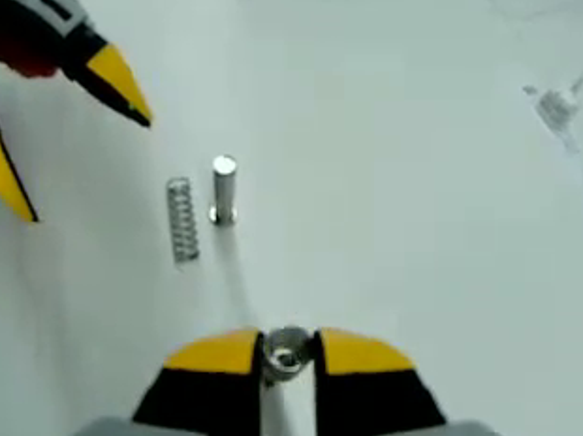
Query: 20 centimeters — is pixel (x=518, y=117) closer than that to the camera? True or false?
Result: False.
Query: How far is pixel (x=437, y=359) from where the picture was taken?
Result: Depth: 22.5 centimeters.
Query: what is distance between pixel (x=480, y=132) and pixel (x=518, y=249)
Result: 11.6 centimeters
